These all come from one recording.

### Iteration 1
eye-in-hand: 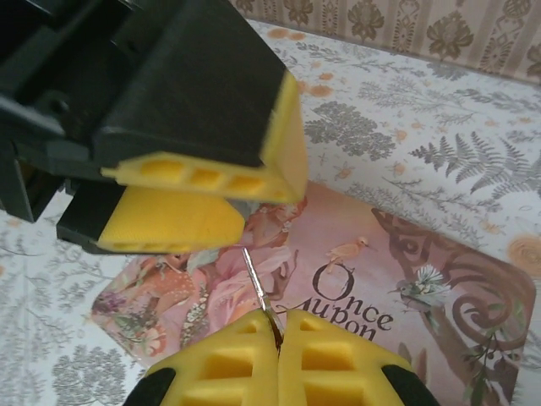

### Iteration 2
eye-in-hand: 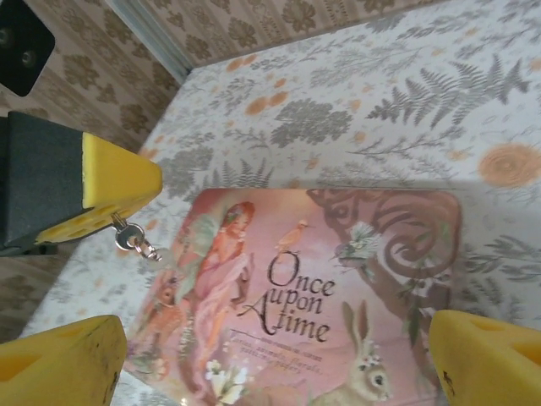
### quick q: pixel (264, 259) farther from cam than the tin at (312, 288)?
yes

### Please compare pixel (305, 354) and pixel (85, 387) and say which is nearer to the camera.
pixel (85, 387)

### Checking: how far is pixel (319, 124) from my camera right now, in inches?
17.2 inches

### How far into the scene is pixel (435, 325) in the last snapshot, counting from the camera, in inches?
3.6 inches

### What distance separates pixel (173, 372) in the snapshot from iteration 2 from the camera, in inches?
9.5 inches

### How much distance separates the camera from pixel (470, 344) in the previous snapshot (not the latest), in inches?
7.3 inches

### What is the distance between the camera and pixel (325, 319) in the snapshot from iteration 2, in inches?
8.1 inches

